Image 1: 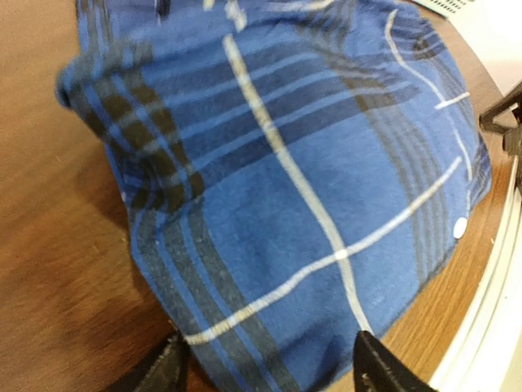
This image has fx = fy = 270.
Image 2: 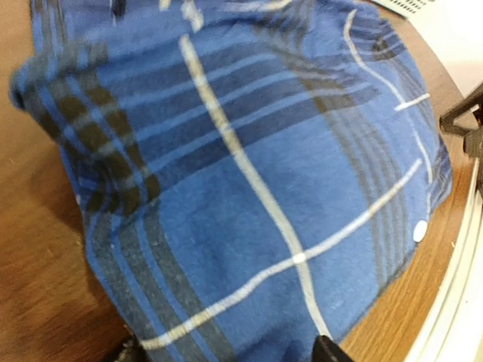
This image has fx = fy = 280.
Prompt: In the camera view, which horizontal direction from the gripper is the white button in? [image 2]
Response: Right.

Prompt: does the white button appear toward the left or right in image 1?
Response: Right.

